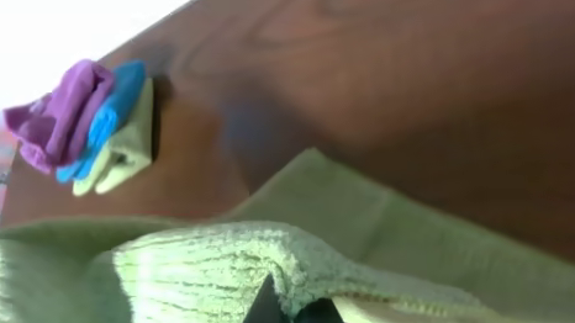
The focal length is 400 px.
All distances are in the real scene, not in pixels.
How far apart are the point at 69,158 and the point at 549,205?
0.469 metres

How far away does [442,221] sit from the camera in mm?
255

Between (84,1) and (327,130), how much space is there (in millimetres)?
469

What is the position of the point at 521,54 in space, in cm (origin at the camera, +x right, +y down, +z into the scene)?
(14.7, -6.7, 24.9)

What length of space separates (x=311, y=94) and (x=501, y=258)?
0.198 m

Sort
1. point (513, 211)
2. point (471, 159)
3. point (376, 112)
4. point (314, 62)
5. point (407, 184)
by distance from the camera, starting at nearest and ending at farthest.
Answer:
point (513, 211) < point (471, 159) < point (407, 184) < point (376, 112) < point (314, 62)

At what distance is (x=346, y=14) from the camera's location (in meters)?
0.348

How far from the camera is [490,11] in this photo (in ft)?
0.877

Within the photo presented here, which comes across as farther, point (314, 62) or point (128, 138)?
point (128, 138)

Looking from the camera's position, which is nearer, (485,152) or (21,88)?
(485,152)

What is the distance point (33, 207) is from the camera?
28.03 inches

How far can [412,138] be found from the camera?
0.927ft

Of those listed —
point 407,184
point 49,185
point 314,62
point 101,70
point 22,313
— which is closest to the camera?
point 22,313

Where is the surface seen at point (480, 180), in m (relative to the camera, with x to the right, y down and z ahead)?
(0.120, 0.012, 0.248)

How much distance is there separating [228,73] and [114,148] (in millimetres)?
164

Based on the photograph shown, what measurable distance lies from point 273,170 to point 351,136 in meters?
0.082

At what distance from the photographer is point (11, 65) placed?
0.804 metres

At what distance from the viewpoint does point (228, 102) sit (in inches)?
16.69

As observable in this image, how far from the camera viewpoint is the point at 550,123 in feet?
0.756

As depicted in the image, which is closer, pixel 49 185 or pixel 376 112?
pixel 376 112

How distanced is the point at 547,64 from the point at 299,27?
21.5 cm

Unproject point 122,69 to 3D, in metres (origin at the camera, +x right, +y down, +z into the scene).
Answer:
(-0.213, -0.119, 0.513)

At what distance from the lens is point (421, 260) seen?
0.806ft
